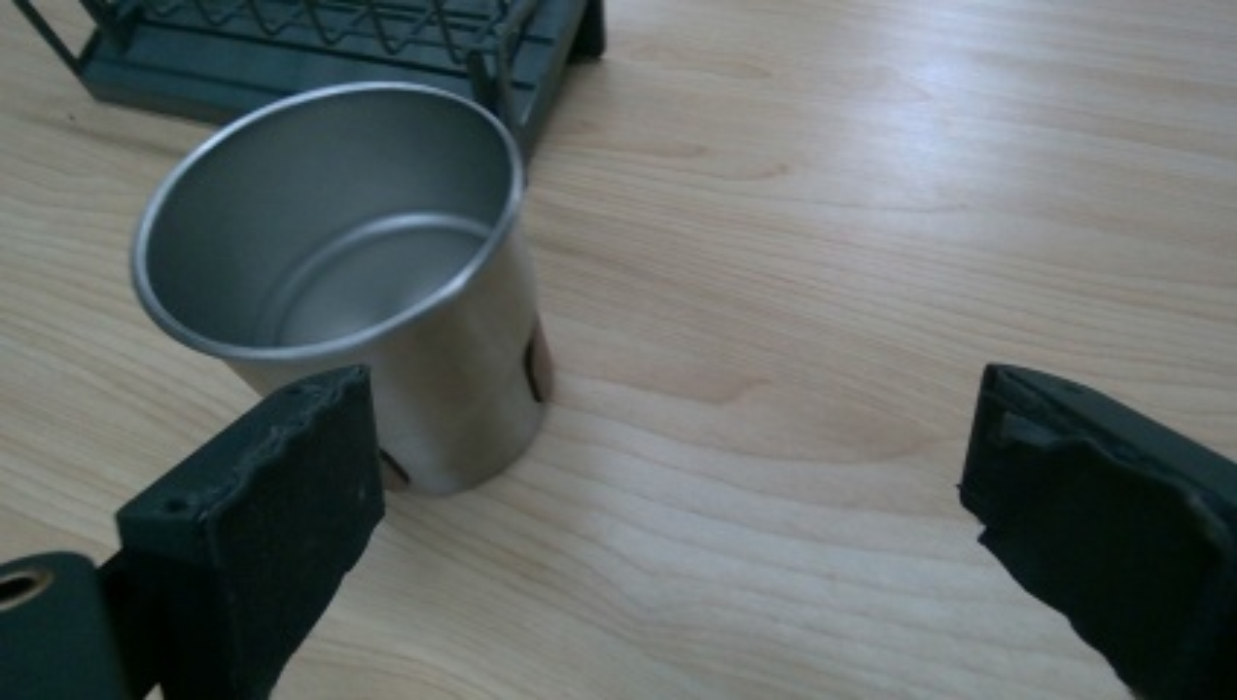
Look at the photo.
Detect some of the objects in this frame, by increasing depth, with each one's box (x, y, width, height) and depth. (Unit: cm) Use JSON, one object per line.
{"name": "stainless steel cup", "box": [131, 85, 417, 408], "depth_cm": 17.6}
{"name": "black metal rack", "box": [15, 0, 589, 155], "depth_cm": 28.0}

